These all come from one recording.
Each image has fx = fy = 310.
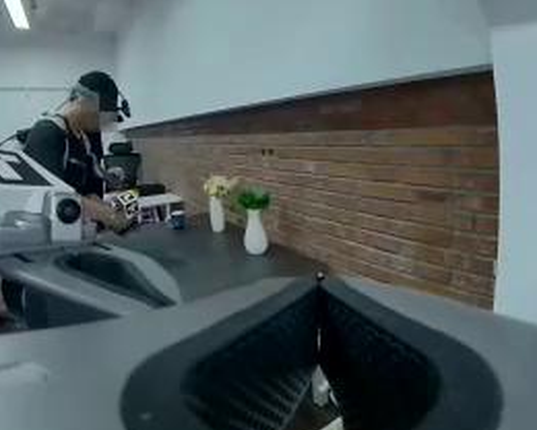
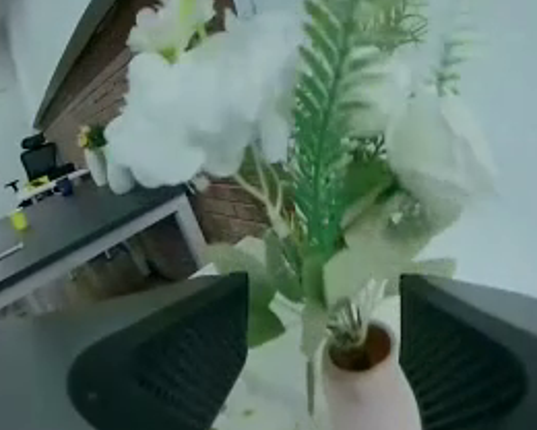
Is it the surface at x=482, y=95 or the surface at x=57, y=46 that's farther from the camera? The surface at x=57, y=46, it's more distant.
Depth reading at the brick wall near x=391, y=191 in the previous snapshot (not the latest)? About 0.869 m.
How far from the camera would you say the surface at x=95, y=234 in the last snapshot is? 0.927 m or so.
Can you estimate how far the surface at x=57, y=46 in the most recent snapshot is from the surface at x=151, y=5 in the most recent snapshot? The distance is about 0.808 m.
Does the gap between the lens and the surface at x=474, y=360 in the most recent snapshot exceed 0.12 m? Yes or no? No.
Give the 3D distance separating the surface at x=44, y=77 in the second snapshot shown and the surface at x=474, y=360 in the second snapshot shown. Around 2.329 m.
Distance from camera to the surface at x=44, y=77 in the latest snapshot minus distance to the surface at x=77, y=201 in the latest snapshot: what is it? The surface at x=44, y=77 in the latest snapshot is 0.315 m farther back.
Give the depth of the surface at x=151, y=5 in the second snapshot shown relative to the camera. It's 0.720 m away.
